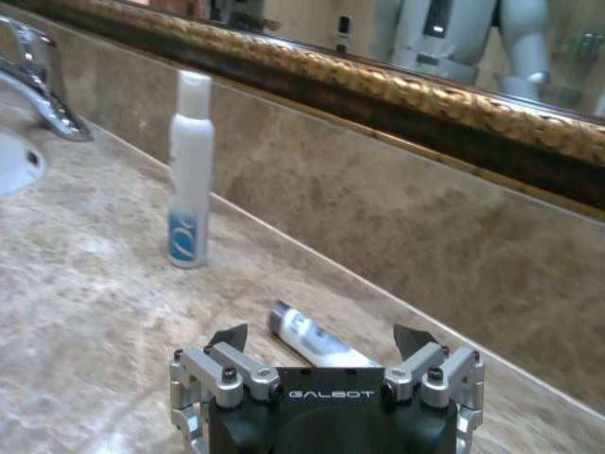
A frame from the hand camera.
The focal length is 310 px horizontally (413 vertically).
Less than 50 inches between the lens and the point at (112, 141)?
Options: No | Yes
Yes
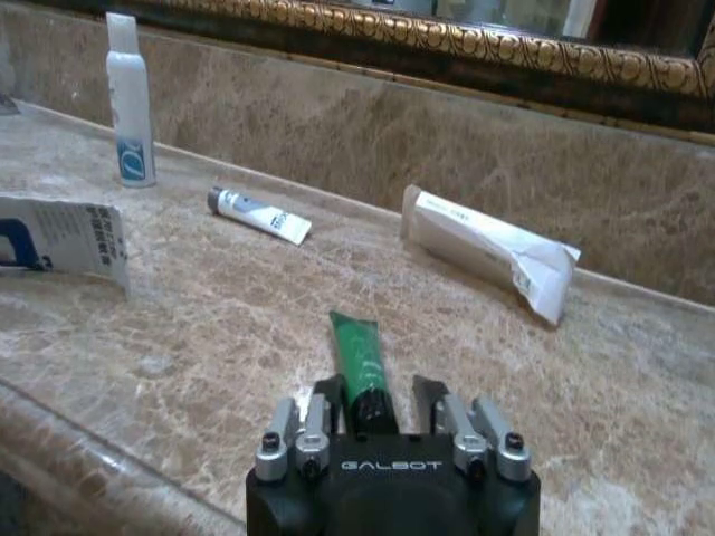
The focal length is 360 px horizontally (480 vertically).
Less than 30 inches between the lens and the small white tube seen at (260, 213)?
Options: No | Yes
Yes
